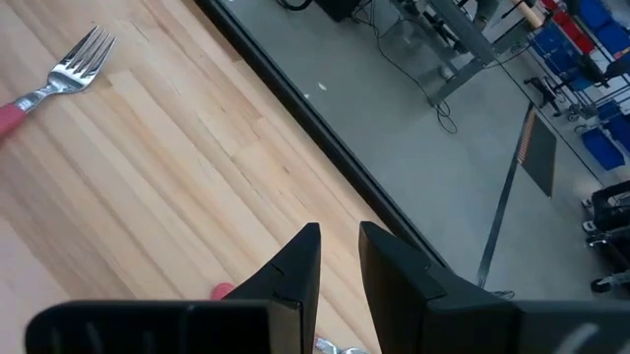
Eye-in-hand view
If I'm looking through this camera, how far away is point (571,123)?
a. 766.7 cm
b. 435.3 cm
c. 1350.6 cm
b.
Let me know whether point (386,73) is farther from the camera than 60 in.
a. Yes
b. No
a.
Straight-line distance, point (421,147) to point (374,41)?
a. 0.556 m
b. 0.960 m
b.
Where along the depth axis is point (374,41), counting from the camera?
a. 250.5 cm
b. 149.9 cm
a.
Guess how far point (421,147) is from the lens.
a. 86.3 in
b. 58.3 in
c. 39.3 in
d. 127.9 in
a.
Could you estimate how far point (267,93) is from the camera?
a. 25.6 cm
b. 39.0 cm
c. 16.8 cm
b.
